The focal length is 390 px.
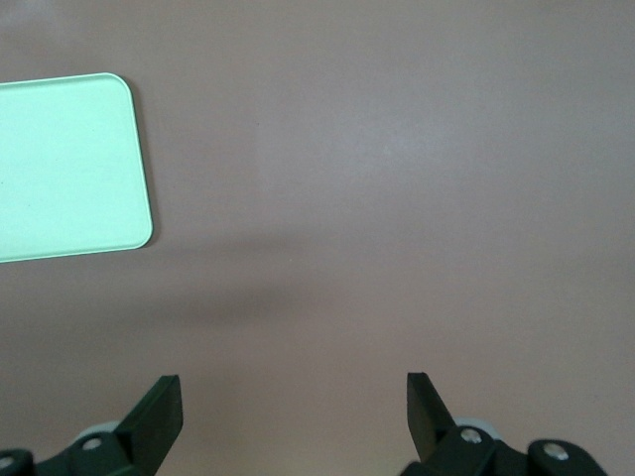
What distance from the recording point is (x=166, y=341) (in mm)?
629

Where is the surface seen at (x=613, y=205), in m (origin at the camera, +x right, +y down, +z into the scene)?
(0.458, -0.053, 0.593)

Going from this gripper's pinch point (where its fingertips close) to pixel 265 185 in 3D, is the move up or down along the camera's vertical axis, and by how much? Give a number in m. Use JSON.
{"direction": "up", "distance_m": 0.143}

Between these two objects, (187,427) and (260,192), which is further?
(187,427)

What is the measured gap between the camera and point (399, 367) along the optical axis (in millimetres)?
632

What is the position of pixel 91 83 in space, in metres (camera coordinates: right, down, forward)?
(-0.342, -0.234, 0.570)

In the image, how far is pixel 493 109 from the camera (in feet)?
1.89

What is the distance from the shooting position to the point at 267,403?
0.64 metres

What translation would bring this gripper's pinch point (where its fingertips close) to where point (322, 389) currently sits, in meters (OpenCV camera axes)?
(0.016, 0.190, 0.475)

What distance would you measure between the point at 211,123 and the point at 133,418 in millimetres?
530

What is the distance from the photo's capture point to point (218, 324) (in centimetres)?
62.5

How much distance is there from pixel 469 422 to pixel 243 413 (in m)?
0.38

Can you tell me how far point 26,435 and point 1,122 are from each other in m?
0.52

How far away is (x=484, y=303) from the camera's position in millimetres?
617

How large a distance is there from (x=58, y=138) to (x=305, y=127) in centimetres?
37.9

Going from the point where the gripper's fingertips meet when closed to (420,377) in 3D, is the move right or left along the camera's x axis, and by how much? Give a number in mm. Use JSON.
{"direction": "right", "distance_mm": 47}

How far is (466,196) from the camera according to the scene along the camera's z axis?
23.36 inches

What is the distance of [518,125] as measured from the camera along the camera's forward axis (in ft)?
1.90

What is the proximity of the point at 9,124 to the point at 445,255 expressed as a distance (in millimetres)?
701

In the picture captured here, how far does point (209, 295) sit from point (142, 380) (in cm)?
19.1

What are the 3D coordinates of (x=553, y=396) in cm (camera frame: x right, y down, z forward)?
(39.1, 26.3, 63.8)

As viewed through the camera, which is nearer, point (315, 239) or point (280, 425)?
point (315, 239)

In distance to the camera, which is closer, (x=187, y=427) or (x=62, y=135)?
(x=62, y=135)

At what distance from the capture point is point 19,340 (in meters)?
0.63

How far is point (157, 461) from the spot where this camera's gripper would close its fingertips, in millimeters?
59
